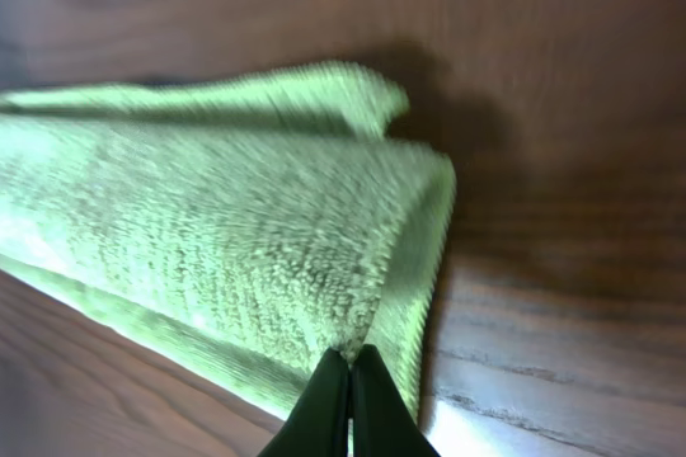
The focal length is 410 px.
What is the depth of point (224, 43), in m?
0.167
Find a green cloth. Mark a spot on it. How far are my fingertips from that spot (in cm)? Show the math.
Where the fingertips would meet: pixel (346, 378), depth ≈ 9.5 cm
Green cloth: pixel (214, 210), depth ≈ 13.6 cm
Forward = object depth - fingertip depth = 13.6 - 9.5 = 4.1 cm
Right of the fingertips ≈ -4.4 cm
Down from the fingertips ≈ -4.0 cm
Distance = √(forward² + right² + down²) = √(4.1² + (-4.4)² + (-4.0)²) = 7.2 cm
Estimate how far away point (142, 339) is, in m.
0.190
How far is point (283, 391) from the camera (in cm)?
14.9
